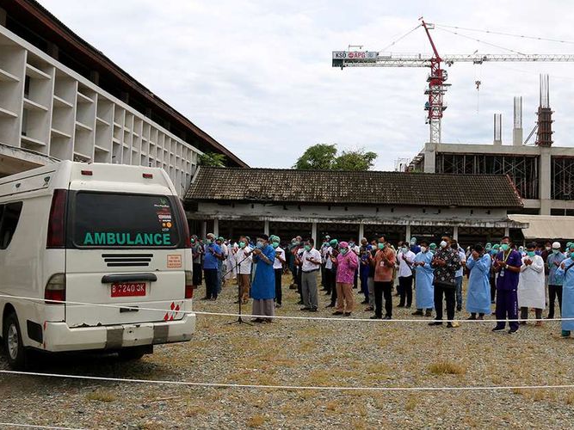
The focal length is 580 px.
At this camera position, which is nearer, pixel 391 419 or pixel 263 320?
pixel 391 419

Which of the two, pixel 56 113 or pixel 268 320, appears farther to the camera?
pixel 56 113

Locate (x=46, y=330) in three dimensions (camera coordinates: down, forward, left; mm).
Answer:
(1291, 6420, 2687)

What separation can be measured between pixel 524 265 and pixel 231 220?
2505 centimetres

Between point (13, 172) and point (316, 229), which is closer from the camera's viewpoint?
point (13, 172)

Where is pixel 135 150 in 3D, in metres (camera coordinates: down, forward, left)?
(-3.49, 31.00, 8.14)

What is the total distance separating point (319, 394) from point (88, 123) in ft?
69.2

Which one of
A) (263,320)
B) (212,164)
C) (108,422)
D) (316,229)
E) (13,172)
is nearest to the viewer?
(108,422)

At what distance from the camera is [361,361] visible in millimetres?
8869

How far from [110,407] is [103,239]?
75.8 inches

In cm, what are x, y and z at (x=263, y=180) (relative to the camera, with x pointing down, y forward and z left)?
(-246, 4086, 164)

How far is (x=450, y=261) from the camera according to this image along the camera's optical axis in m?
12.1

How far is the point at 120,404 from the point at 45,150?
1682 centimetres

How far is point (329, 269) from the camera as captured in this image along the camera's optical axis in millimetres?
18912

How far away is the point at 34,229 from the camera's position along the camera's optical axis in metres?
6.84

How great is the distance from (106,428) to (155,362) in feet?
9.63

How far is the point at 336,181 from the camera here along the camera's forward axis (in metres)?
41.0

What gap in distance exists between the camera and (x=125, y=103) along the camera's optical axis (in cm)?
2953

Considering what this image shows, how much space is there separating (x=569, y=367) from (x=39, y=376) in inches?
299

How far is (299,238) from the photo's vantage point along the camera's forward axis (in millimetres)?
21008

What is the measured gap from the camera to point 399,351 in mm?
9762

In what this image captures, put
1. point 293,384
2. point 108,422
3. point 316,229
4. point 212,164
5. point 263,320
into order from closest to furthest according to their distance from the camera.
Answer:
point 108,422 < point 293,384 < point 263,320 < point 316,229 < point 212,164

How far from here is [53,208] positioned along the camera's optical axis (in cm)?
659
